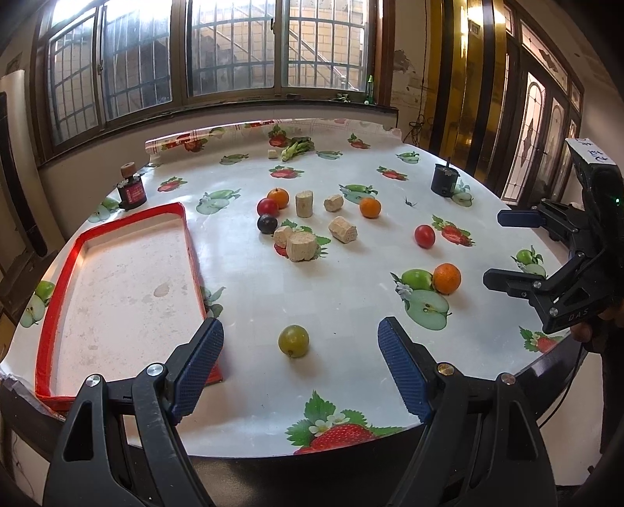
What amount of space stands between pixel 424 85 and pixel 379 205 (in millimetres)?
1518

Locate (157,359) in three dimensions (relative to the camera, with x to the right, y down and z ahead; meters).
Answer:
(-0.129, 0.094, 0.176)

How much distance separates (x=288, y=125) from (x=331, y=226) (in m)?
0.52

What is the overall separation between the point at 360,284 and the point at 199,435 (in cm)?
22.0

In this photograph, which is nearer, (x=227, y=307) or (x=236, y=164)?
(x=227, y=307)

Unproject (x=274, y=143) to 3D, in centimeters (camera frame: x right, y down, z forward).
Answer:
(-7.9, -34.8, 68.6)

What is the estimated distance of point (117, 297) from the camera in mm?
225

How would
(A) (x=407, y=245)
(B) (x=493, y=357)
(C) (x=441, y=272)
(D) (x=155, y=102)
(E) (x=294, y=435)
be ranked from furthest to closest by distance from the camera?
1. (D) (x=155, y=102)
2. (A) (x=407, y=245)
3. (C) (x=441, y=272)
4. (B) (x=493, y=357)
5. (E) (x=294, y=435)

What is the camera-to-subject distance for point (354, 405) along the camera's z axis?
0.521ft

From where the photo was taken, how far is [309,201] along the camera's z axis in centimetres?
35.0

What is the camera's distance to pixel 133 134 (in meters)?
1.13

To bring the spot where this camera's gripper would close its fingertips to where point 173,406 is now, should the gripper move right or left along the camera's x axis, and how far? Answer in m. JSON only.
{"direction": "left", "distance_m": 0.040}

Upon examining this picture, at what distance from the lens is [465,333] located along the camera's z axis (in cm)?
20.4

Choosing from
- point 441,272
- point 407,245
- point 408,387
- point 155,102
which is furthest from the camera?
point 155,102

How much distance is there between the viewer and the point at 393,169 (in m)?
0.57

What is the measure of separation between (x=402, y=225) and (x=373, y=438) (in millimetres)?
318

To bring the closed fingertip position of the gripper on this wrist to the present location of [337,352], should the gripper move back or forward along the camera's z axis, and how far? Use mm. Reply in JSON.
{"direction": "forward", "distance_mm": 68}

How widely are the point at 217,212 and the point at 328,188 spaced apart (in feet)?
0.70

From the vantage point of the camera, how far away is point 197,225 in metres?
0.35

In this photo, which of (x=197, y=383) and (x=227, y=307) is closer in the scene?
(x=197, y=383)

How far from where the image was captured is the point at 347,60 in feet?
4.03

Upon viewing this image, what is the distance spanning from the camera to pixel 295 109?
1.26 meters

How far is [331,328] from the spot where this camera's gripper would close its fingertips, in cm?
9.8

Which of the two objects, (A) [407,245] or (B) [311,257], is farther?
(A) [407,245]

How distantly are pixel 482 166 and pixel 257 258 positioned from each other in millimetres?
1774

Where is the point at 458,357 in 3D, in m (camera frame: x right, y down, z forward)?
(0.157, 0.100, 0.183)

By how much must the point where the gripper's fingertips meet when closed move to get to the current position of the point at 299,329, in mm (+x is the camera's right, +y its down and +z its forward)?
(0, 26, 64)
